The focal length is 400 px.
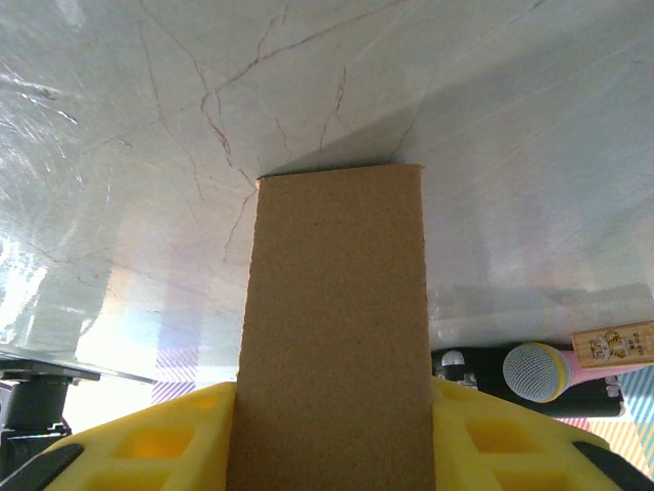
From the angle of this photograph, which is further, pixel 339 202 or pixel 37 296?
pixel 37 296

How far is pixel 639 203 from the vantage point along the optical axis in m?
0.120

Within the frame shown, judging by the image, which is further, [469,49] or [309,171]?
[309,171]

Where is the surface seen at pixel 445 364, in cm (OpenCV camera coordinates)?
(11.9, 11.4, 38.6)

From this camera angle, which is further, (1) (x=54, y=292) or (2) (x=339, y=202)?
(1) (x=54, y=292)

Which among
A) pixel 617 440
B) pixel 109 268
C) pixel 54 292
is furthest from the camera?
pixel 617 440

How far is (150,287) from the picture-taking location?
7.67 inches

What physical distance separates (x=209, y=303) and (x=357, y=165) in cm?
15.0

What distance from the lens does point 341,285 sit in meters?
0.084

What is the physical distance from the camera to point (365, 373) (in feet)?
0.251

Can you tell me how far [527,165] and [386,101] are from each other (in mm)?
45

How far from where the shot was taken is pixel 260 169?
0.331ft

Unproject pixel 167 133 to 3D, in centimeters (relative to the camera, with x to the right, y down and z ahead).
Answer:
(-3.4, -2.5, 8.7)

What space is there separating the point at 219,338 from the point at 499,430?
28.2cm

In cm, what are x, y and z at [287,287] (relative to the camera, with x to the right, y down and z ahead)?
(-0.7, 0.9, 8.5)

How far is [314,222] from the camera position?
90 millimetres

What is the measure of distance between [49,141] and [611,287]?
24.7cm

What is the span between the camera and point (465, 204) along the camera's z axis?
12.0 centimetres

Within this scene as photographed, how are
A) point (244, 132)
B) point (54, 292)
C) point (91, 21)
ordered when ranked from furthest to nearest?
point (54, 292), point (244, 132), point (91, 21)

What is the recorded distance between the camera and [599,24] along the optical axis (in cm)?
6.3

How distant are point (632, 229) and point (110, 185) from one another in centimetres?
16.8

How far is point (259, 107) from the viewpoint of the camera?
0.080 metres

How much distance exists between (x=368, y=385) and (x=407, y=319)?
1.5cm
